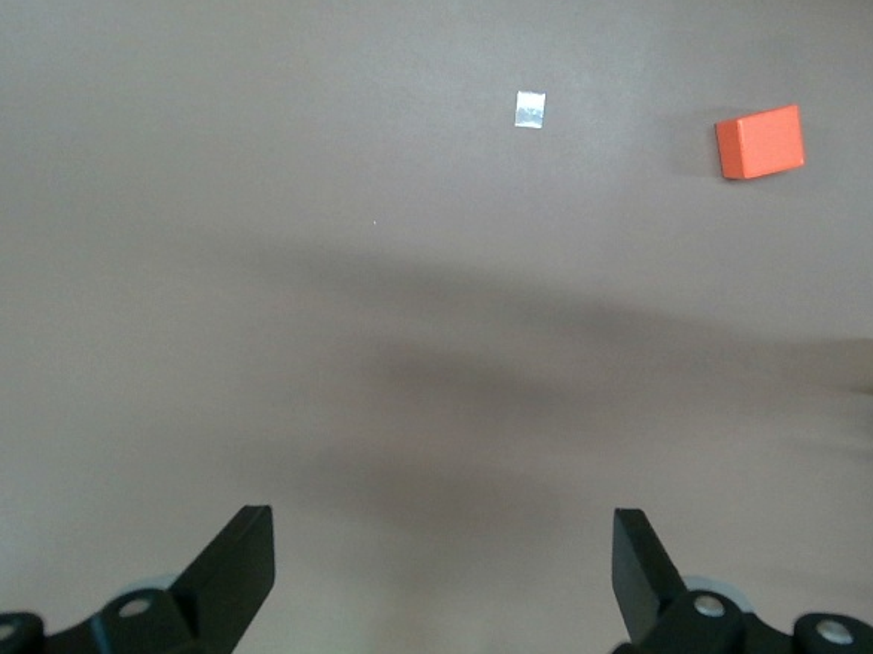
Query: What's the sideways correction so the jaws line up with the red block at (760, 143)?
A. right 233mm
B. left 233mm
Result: A.
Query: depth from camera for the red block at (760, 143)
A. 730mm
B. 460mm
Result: B.
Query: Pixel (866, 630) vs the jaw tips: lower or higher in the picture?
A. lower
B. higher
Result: A.
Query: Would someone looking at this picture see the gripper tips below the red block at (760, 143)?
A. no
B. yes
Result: B.
